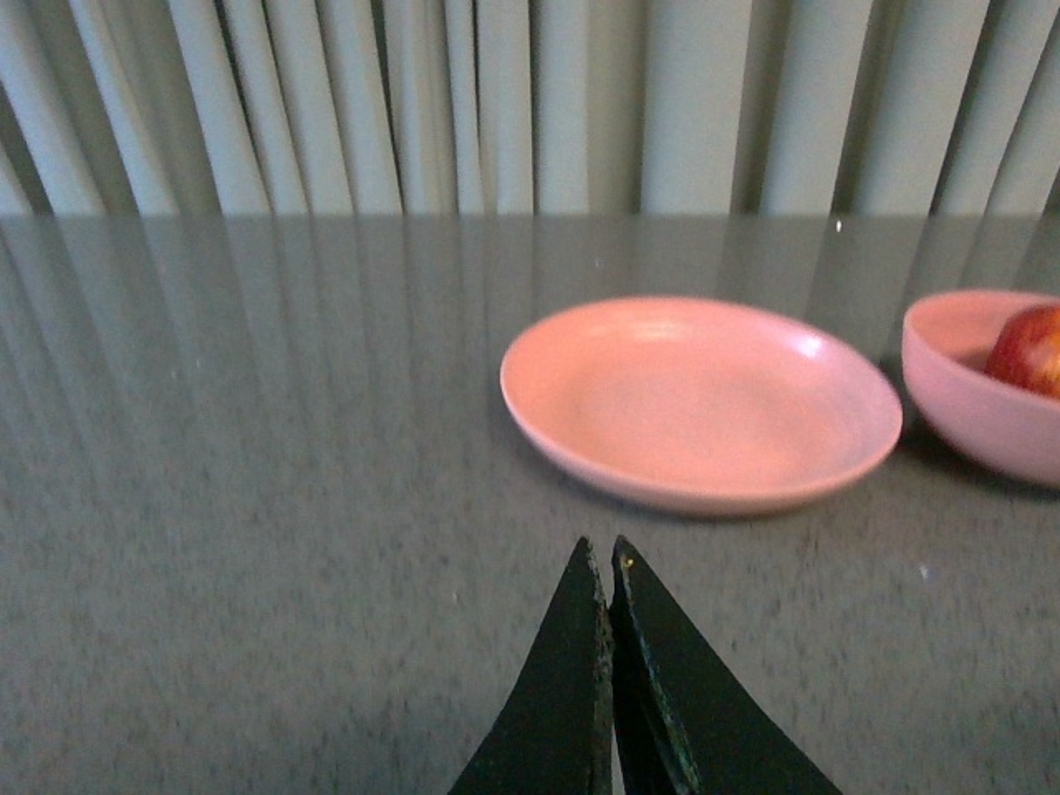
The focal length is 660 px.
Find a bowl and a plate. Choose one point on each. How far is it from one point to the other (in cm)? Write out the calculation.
Bowl: pixel (989, 414), depth ≈ 27.2 cm
Plate: pixel (699, 401), depth ≈ 35.6 cm
Offset across the image ≈ 10.0 cm
Depth offset = 35.6 - 27.2 = 8.4 cm
Distance = √(offset across the image² + depth offset²) = √(10.0² + 8.4²) = 13.1 cm
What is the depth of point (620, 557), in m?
0.091
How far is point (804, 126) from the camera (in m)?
0.661
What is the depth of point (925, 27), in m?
0.612
